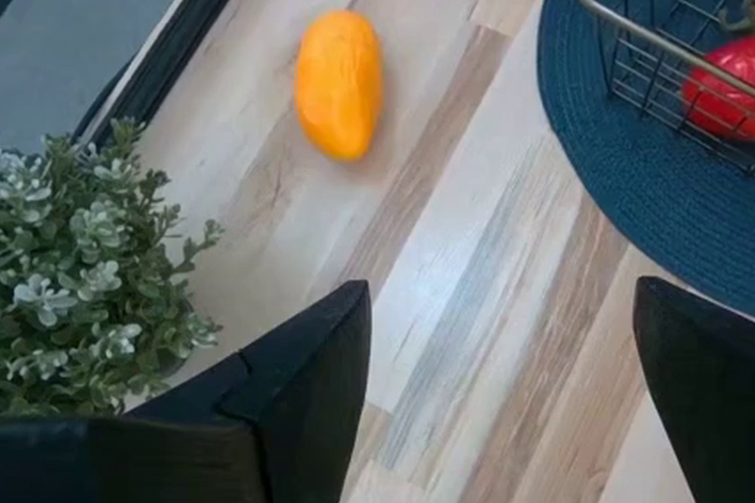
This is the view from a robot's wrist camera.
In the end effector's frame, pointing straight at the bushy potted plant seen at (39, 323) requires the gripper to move down.
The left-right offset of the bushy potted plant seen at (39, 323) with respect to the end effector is 0.173 metres left.
